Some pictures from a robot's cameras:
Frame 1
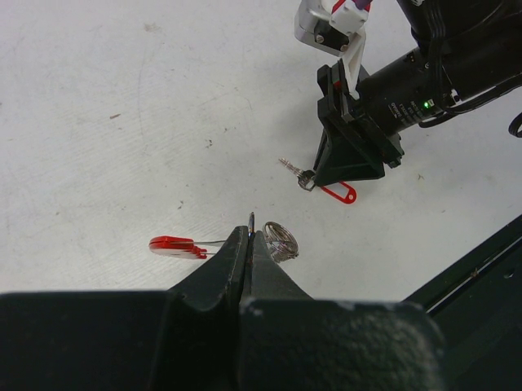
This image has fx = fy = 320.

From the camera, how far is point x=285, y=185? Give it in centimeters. Roughly 37.4 centimetres from the viewpoint.
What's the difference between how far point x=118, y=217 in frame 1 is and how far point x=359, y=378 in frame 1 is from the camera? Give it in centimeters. Around 31.1 centimetres, I think.
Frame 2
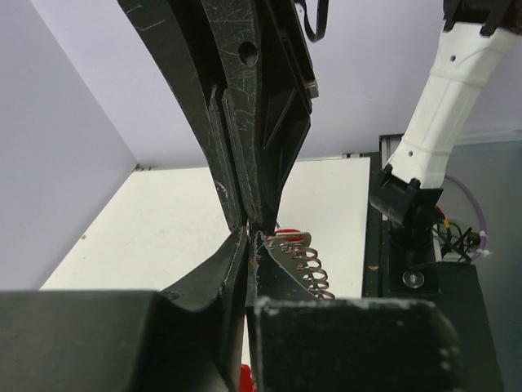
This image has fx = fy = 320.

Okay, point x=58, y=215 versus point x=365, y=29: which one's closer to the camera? Point x=365, y=29 is closer to the camera.
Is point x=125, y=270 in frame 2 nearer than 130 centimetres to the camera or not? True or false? true
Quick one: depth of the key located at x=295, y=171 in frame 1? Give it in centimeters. Looks like 37.9 centimetres.
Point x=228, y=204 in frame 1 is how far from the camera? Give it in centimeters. The camera is 35.9 centimetres from point x=228, y=204 in frame 1.
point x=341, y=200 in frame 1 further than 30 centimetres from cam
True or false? true
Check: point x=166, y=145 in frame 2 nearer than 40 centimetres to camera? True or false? false
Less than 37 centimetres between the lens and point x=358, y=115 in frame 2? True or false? false
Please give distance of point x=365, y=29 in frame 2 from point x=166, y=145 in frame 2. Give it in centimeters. Somewhere around 61.8 centimetres.
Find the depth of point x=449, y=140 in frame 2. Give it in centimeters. It's 39.8 centimetres away.
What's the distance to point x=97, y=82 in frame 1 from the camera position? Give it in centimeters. The camera is 37.4 centimetres from point x=97, y=82 in frame 1.
